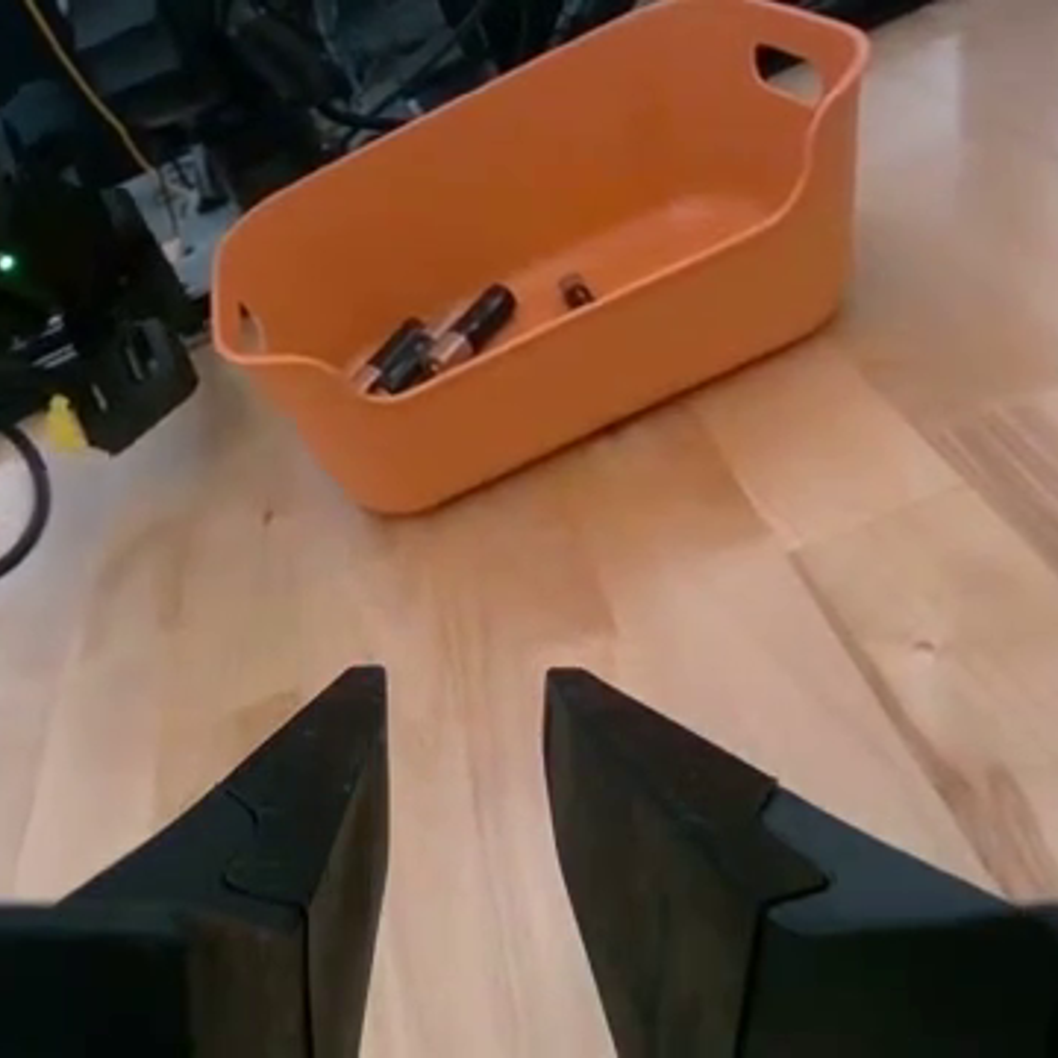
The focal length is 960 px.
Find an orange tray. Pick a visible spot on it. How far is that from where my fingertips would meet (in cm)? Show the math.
Where the fingertips would meet: pixel (487, 705), depth ≈ 11.0 cm
Orange tray: pixel (553, 251), depth ≈ 39.3 cm
Forward = object depth − fingertip depth = 39.3 − 11.0 = 28.3 cm
Right of the fingertips ≈ 5.4 cm
Down from the fingertips ≈ -13.8 cm
Straight-line distance = √(forward² + right² + down²) = √(28.3² + 5.4² + (-13.8)²) = 31.9 cm
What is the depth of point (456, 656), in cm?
26.6
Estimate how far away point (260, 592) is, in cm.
32.6
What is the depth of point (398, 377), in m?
0.371
